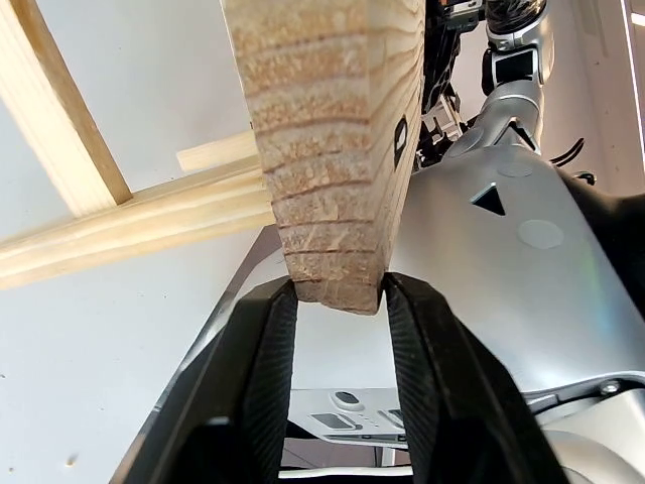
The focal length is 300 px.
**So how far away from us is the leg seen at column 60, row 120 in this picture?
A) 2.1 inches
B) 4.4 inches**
B)

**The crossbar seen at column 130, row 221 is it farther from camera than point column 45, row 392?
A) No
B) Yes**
A)

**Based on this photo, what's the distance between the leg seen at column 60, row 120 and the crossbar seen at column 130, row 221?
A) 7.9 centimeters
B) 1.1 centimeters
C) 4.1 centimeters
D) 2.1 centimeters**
C)

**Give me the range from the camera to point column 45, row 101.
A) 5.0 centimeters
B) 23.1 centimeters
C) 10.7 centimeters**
C)

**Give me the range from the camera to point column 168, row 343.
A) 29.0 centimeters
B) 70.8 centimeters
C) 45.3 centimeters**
A)

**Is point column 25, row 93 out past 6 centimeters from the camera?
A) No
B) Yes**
B)

